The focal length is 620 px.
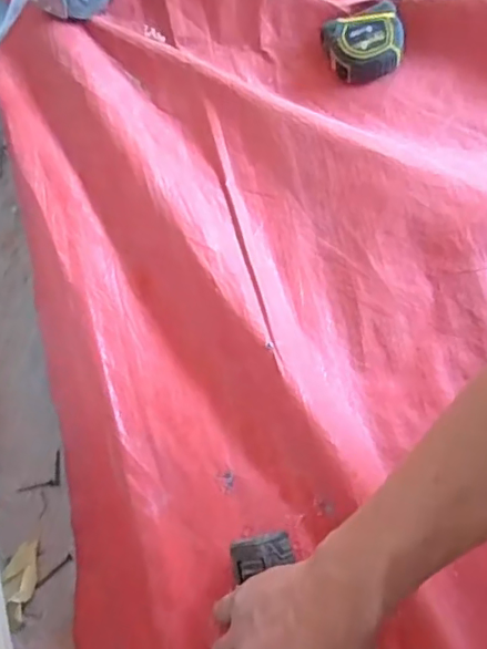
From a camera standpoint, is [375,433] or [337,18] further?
[337,18]

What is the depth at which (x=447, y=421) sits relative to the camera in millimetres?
371

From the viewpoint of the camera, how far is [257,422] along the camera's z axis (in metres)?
0.546

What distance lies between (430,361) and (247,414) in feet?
0.568

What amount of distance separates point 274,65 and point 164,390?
36.2 centimetres

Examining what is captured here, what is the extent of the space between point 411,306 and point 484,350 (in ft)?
0.249

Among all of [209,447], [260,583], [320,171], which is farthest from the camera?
[320,171]

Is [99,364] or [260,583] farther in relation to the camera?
[99,364]

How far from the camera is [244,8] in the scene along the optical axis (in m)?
0.660

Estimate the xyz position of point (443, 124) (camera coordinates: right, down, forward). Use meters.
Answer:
(0.200, -0.199, 0.645)

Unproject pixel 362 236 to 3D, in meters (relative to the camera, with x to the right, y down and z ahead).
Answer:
(0.109, -0.080, 0.585)

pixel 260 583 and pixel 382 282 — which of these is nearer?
pixel 260 583

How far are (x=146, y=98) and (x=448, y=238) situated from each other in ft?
1.093

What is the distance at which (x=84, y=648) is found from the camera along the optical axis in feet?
1.785

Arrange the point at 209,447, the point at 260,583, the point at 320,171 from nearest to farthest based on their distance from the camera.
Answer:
the point at 260,583 → the point at 209,447 → the point at 320,171

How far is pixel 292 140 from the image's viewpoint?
0.607 meters

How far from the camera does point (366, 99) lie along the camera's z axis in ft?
2.142

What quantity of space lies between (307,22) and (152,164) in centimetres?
23.1

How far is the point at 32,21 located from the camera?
2.082 feet

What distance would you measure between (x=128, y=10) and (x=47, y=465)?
0.486 metres

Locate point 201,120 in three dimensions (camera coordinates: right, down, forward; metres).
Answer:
(-0.042, -0.200, 0.624)

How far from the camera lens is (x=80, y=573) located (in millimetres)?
564

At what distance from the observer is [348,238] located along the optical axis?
58.7 cm
